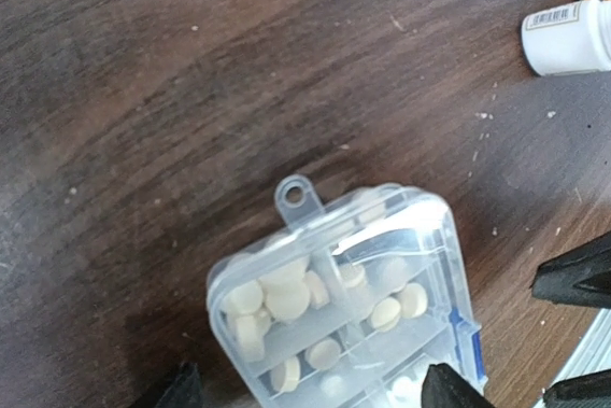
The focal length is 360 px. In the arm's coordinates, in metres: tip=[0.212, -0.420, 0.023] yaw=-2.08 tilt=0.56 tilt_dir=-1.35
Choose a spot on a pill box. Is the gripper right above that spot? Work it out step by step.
Pill box: pixel (365, 305)
Going straight down, the gripper lands at: (312, 385)
Gap right in the picture: about 0.015 m
Gap up in the picture: about 0.023 m
Picture right, in the arm's axes = (cos(yaw), sin(yaw)) = (cos(-2.08), sin(-2.08)) = (-0.487, -0.873)
Picture up, in the arm's axes = (-sin(yaw), cos(yaw)) = (0.873, -0.487)
Move = gap right * picture right + gap up * picture up = 0.015 * (-0.487, -0.873) + 0.023 * (0.873, -0.487) = (0.013, -0.024) m
New position = tip + move = (0.212, -0.420) + (0.013, -0.024) = (0.225, -0.444) m
Distance to move = sqrt(0.013^2 + (-0.024)^2) = 0.027 m
Lined up (within 0.02 m)? 0.027 >= 0.02, so no
